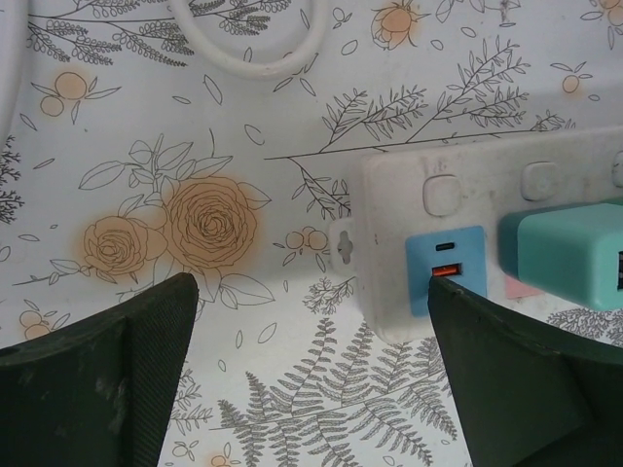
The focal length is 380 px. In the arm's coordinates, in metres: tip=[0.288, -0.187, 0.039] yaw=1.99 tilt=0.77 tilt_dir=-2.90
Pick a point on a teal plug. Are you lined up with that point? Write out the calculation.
Teal plug: pixel (563, 252)
Going straight down, the gripper lands at: (301, 267)
Offset right in the image: about 0.076 m
Offset up in the image: about 0.016 m
Image right, in the arm's axes = (cos(yaw), sin(yaw)) = (cos(1.99), sin(1.99)) = (-0.407, 0.913)
Image up, in the arm's axes = (-sin(yaw), cos(yaw)) = (-0.913, -0.407)
Move = offset right * image right + offset up * image up = 0.076 * (-0.407, 0.913) + 0.016 * (-0.913, -0.407) = (-0.046, 0.063) m
Target = tip + move = (0.288, -0.187) + (-0.046, 0.063) = (0.242, -0.124) m
Distance to move = sqrt((-0.046)^2 + 0.063^2) = 0.078 m
Lined up (within 0.02 m)? 0.078 >= 0.02, so no
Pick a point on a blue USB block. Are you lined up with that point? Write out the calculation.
Blue USB block: pixel (451, 253)
Going straight down, the gripper lands at: (301, 267)
Offset right in the image: about 0.056 m
Offset up in the image: about 0.011 m
Image right, in the arm's axes = (cos(yaw), sin(yaw)) = (cos(1.99), sin(1.99)) = (-0.407, 0.913)
Image up, in the arm's axes = (-sin(yaw), cos(yaw)) = (-0.913, -0.407)
Move = offset right * image right + offset up * image up = 0.056 * (-0.407, 0.913) + 0.011 * (-0.913, -0.407) = (-0.033, 0.047) m
Target = tip + move = (0.288, -0.187) + (-0.033, 0.047) = (0.255, -0.140) m
Distance to move = sqrt((-0.033)^2 + 0.047^2) = 0.057 m
Lined up (within 0.02 m)? 0.057 >= 0.02, so no
